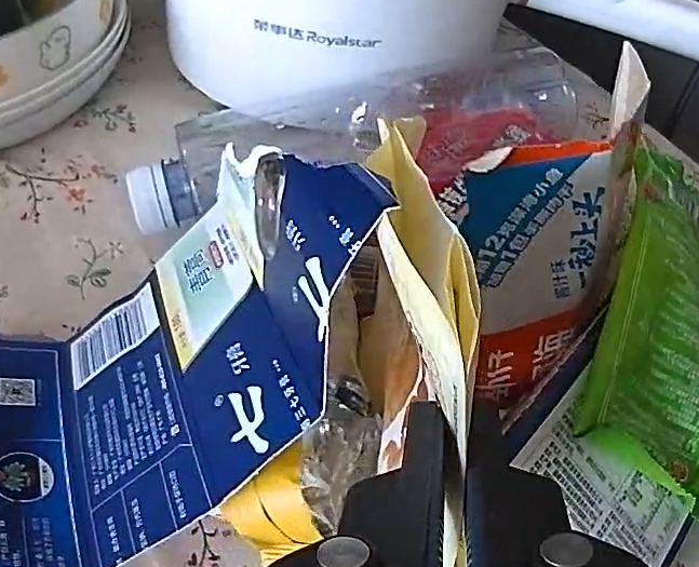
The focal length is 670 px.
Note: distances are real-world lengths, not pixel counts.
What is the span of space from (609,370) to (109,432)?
171 mm

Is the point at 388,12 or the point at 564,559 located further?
the point at 388,12

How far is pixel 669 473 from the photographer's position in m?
0.21

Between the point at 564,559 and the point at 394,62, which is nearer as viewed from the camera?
the point at 564,559

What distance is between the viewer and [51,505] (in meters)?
0.19

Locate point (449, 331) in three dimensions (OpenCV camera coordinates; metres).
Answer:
(0.018, 0.009, 0.122)

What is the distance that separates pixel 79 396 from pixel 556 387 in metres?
0.17

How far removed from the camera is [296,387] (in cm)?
17.7

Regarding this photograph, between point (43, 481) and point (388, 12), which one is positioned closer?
point (43, 481)

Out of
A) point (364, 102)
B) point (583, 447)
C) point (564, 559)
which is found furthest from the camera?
point (364, 102)

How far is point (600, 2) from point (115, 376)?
339 millimetres

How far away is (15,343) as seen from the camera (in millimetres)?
250

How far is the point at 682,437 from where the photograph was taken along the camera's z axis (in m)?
0.21

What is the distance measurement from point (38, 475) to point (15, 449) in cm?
1.3

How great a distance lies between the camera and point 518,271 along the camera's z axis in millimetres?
197

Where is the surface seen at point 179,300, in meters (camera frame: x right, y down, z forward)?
(-0.061, 0.006, 0.234)

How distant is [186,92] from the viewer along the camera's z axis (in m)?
0.39

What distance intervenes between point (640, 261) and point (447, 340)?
13.2 cm

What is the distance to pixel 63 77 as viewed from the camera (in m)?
0.33

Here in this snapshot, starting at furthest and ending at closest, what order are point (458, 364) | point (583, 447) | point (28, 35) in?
point (28, 35), point (583, 447), point (458, 364)

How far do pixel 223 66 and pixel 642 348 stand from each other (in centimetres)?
26.1

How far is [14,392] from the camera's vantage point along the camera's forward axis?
8.96 inches

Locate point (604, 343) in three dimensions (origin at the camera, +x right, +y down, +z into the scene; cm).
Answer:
(8.6, 2.1, 21.3)
